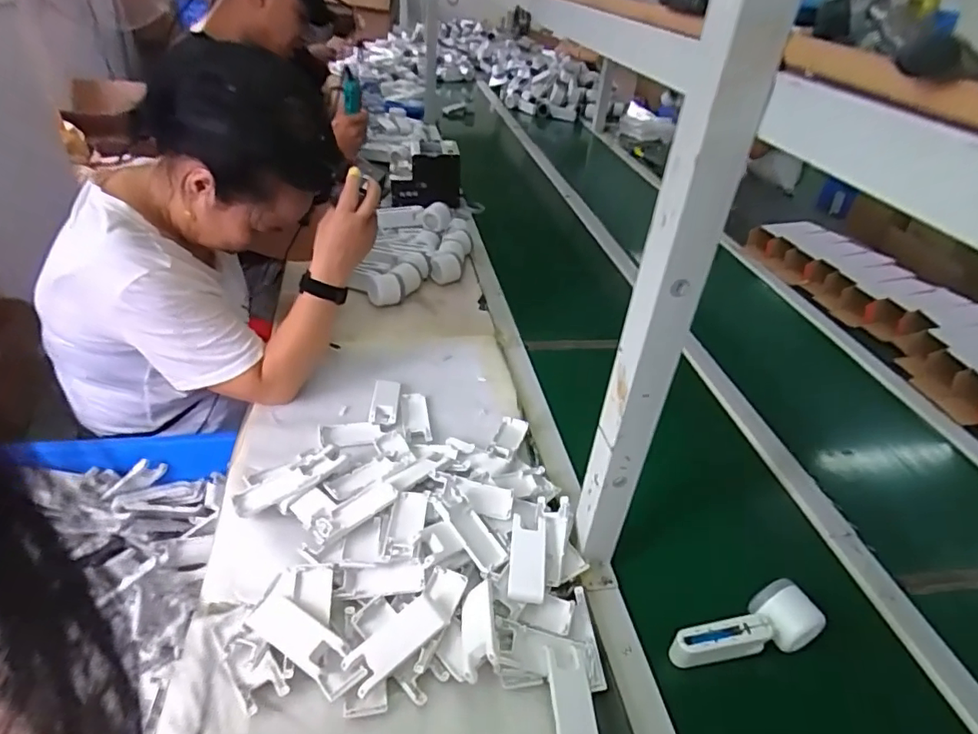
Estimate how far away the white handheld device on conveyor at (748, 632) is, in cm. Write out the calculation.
Opposite edges: (676, 667), (809, 597)
Actual span ~ 15.7 cm
Span in the image = sqrt((809 - 676)**2 + (667 - 597)**2) = 150 px
Focal length ~ 560 px
Distance = focal length * actual span / span in the image = 560 * 15.7 / 150 = 58.6 cm
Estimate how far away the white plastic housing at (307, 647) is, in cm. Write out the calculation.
Opposite edges: (261, 602), (353, 686)
Actual span ~ 12.0 cm
Span in the image = sqrt((353 - 261)**2 + (686 - 602)**2) = 125 px
Distance = focal length * actual span / span in the image = 560 * 12.0 / 125 = 53.8 cm
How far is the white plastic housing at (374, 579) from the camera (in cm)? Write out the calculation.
Opposite edges: (337, 588), (424, 579)
Actual span ~ 9.4 cm
Span in the image = sqrt((424 - 337)**2 + (588 - 579)**2) = 87 px
Distance = focal length * actual span / span in the image = 560 * 9.4 / 87 = 60.5 cm
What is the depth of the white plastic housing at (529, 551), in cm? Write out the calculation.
Opposite edges: (539, 509), (536, 604)
Actual span ~ 10.7 cm
Span in the image = sqrt((539 - 536)**2 + (604 - 509)**2) = 95 px
Distance = focal length * actual span / span in the image = 560 * 10.7 / 95 = 63.1 cm
